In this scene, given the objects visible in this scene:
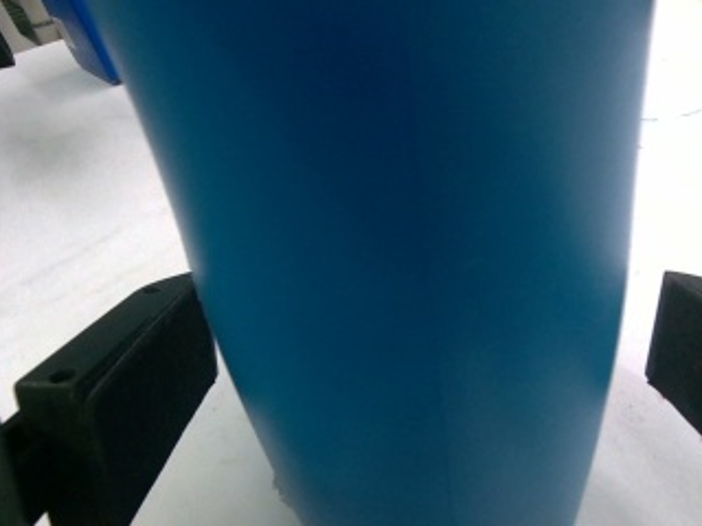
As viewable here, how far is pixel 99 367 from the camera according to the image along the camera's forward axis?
6.4 cm

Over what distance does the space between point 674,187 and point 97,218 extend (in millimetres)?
270

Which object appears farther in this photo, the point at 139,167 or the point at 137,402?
the point at 139,167

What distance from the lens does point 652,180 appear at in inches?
7.69

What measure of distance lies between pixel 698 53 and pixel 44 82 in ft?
1.709

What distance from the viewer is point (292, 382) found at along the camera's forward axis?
43 millimetres

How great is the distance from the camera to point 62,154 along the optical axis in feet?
1.047

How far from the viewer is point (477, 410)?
0.041 meters

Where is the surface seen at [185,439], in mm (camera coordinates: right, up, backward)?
(-49, -52, -145)

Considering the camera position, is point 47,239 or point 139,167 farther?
point 139,167

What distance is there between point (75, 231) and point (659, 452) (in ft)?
0.842

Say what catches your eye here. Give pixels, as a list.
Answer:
- bottle (404, 220)

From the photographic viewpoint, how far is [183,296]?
0.084m

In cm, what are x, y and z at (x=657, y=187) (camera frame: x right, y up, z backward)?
(12.9, 3.2, -19.2)

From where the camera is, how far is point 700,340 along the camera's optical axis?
75mm

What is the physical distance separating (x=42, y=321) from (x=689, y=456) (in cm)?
22.4

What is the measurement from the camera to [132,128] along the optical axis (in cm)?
33.3

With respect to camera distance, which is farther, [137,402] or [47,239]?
[47,239]
